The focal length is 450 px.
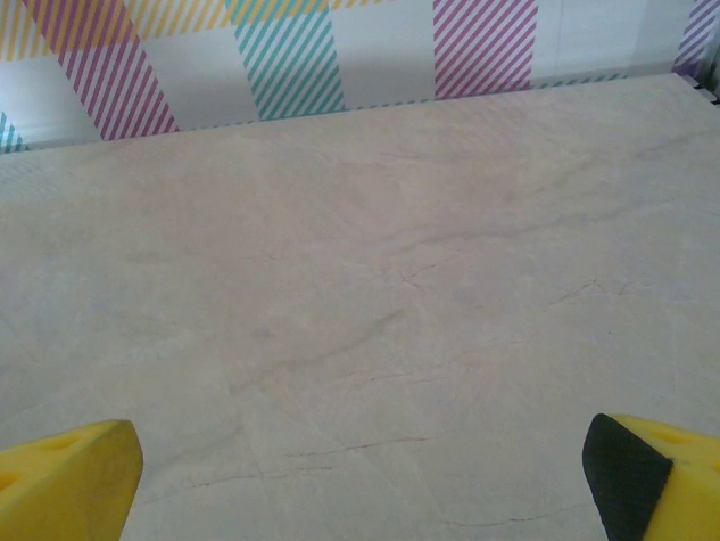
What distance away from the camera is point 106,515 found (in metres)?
0.08

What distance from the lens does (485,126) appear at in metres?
0.36

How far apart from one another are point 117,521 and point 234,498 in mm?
102

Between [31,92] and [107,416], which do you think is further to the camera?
[31,92]

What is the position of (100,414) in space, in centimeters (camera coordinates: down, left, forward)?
(7.0, 12.7, 21.5)

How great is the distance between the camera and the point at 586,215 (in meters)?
0.27

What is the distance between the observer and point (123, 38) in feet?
1.31

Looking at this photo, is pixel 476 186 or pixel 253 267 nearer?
pixel 253 267

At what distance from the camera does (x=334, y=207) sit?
309 millimetres

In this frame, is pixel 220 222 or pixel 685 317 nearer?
pixel 685 317

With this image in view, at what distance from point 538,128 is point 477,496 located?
28.2cm

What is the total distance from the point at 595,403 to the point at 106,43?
474mm

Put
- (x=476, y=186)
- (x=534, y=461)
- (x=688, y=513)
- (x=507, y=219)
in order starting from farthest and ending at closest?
(x=476, y=186)
(x=507, y=219)
(x=534, y=461)
(x=688, y=513)

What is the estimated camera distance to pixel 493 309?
0.751 feet

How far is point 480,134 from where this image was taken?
0.35 m

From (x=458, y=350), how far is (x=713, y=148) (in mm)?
239

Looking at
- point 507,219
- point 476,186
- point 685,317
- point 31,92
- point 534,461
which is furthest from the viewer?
point 31,92

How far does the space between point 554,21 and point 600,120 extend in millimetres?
108

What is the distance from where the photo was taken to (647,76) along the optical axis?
0.38 metres

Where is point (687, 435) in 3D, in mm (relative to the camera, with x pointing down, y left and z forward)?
(29, -58, 79)

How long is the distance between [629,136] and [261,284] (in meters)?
0.28

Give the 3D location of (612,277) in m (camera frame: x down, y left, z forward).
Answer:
(0.004, -0.132, 0.233)

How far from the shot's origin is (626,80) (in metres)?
0.38
